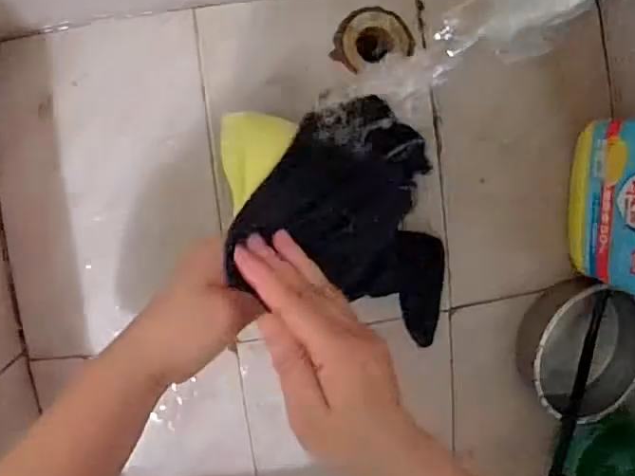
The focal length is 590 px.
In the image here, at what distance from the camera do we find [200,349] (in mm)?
312

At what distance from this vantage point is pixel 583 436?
50.7 cm

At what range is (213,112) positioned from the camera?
19.08 inches

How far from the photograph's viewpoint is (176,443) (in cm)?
76.7

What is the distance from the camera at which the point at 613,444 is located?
0.500m

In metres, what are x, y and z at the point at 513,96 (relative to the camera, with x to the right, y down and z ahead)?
(0.187, -0.130, 0.517)

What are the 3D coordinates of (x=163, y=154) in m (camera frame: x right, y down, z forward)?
(-0.131, -0.071, 0.485)

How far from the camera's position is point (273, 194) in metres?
0.338

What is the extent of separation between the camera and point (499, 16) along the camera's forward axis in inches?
19.69

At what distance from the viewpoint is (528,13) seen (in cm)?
50.1

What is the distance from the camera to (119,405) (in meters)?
0.292
